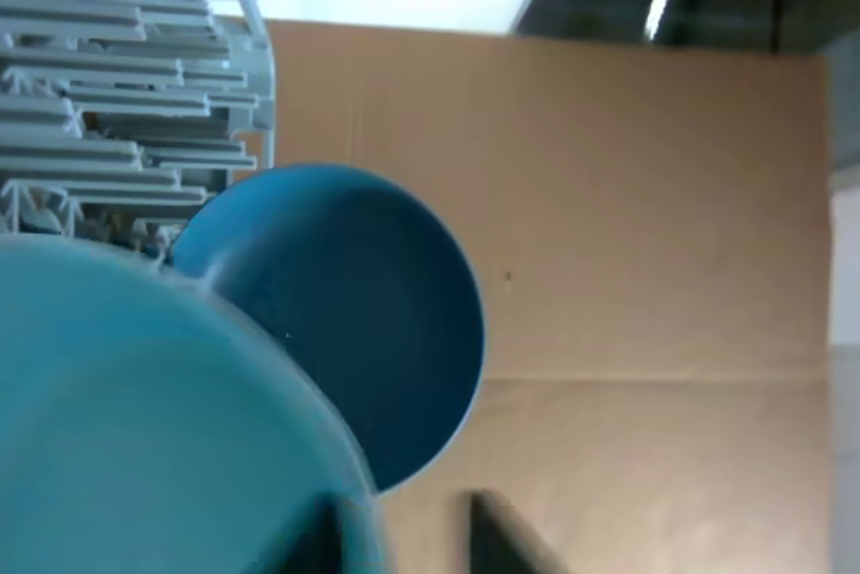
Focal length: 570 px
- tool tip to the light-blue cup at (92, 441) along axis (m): 0.026
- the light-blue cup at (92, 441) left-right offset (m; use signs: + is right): -0.065
